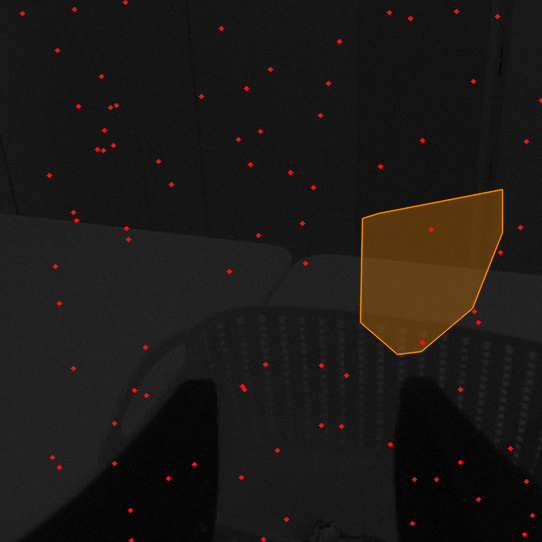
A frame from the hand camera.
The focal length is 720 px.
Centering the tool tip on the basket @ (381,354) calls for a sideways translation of 0.045 m to the right.
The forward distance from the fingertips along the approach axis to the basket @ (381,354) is 0.250 m.
